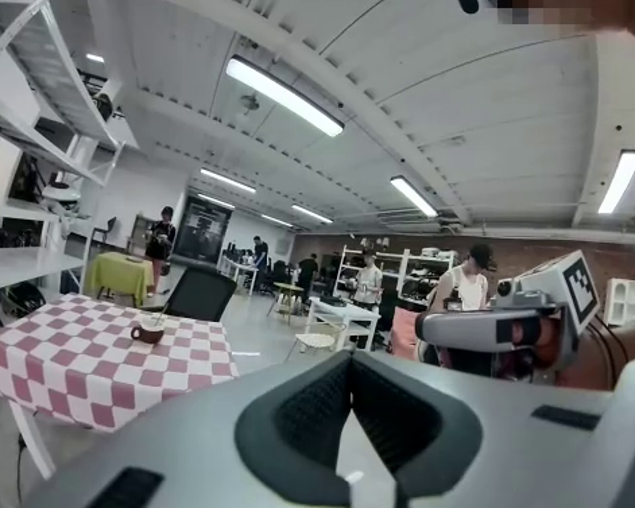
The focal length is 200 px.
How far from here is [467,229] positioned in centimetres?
326.7

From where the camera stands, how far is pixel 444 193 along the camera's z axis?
2.69 meters

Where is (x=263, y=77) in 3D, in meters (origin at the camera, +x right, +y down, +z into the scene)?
(-0.478, -1.433, 1.348)

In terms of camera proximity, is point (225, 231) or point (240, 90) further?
point (225, 231)

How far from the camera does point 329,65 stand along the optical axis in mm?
1383

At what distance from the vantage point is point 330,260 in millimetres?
5036

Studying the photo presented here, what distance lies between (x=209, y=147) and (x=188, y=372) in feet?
14.14

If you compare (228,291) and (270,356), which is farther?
(270,356)

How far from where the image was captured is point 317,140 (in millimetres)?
2686

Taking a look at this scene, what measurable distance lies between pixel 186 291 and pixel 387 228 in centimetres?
434.8

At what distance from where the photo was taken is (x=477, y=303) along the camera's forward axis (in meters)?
1.18

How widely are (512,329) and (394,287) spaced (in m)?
4.34

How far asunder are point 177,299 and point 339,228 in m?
4.34

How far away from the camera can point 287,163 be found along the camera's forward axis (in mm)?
3399

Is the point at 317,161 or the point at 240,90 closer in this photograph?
the point at 240,90

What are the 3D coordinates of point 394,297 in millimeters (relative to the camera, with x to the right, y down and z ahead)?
(1458, 835, 3664)

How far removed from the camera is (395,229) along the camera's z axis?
4.61 metres
